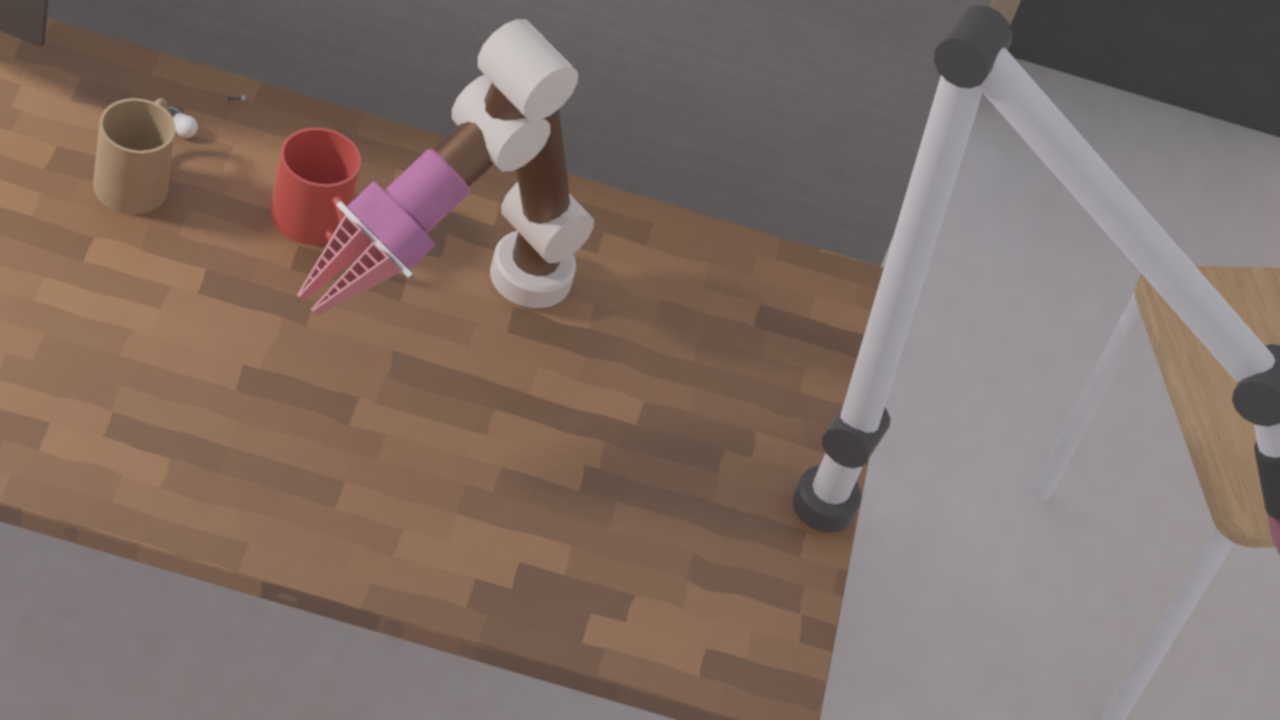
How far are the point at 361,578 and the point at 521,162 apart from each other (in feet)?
1.476

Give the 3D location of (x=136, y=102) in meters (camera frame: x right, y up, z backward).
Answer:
(-0.541, 0.277, -3.112)

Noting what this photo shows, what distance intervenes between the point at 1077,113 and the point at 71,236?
2.024 metres

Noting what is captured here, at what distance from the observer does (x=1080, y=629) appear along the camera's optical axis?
3.948 m

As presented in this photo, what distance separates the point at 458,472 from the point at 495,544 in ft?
0.315

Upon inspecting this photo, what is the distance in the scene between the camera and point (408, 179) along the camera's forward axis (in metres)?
2.903

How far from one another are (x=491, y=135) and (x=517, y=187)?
0.685ft

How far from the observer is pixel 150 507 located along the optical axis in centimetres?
289.3

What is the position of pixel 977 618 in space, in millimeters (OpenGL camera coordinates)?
(457, -350, -3923)

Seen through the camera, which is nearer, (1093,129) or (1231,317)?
(1231,317)

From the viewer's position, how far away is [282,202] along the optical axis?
10.277 feet

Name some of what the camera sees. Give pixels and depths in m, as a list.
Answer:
- mug (314,184): 3.090 m

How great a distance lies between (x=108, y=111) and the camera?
3.095 meters

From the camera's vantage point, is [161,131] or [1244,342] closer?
[1244,342]

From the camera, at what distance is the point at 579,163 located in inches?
145.04

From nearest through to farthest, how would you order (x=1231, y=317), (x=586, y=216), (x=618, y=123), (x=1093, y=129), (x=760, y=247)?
(x=1231, y=317) < (x=586, y=216) < (x=760, y=247) < (x=618, y=123) < (x=1093, y=129)

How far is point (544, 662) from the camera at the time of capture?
2.875 meters

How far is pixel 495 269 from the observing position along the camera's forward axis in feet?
10.376
